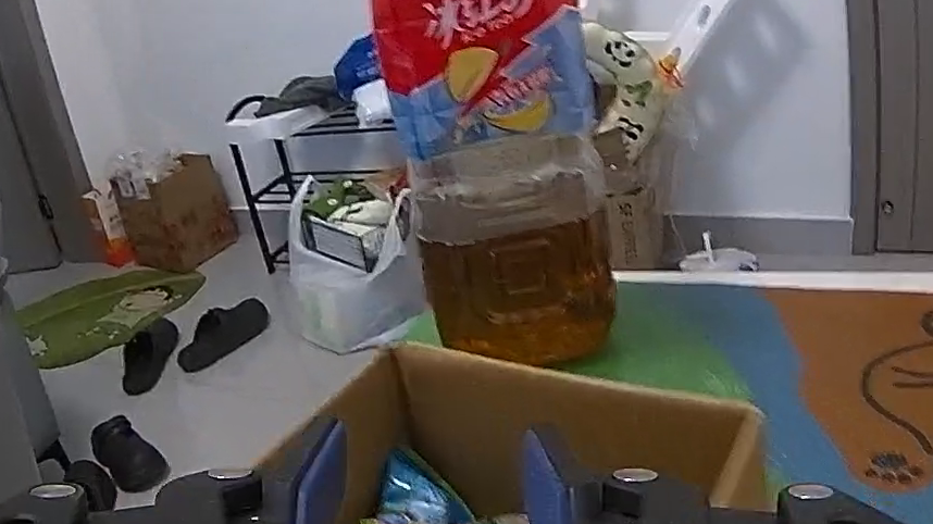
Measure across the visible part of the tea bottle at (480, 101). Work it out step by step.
True span ≈ 10.3 cm
Opposite edges: (395, 119), (592, 79)
Span in pixels = √((592 − 395)² + (119 − 79)²) = 201 px
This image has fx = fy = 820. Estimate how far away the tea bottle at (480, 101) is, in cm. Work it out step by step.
Distance from the camera = focal length × true span / span in pixels = 820 × 10.3 / 201 = 42.0 cm
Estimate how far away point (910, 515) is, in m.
0.296
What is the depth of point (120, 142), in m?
2.746
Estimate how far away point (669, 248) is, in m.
1.982
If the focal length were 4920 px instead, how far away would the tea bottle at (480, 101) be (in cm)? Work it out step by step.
Distance from the camera = focal length × true span / span in pixels = 4920 × 10.3 / 201 = 252.1 cm
